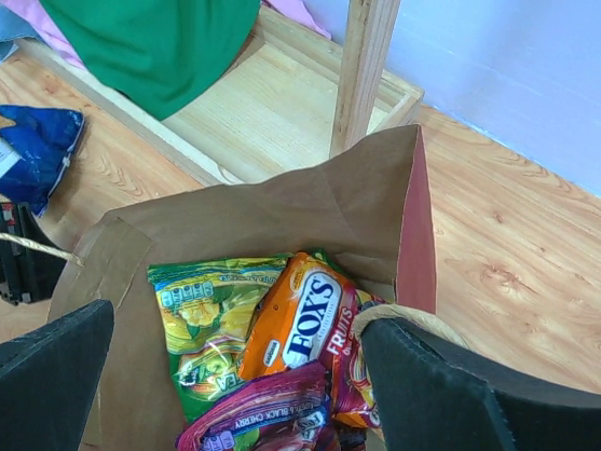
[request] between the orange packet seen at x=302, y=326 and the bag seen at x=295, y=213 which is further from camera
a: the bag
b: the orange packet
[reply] b
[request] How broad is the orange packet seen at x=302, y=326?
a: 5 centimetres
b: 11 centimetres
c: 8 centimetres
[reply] c
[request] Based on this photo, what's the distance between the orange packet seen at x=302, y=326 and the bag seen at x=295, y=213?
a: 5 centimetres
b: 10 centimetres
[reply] b
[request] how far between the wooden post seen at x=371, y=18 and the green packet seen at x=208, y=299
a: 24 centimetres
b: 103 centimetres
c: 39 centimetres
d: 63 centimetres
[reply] a
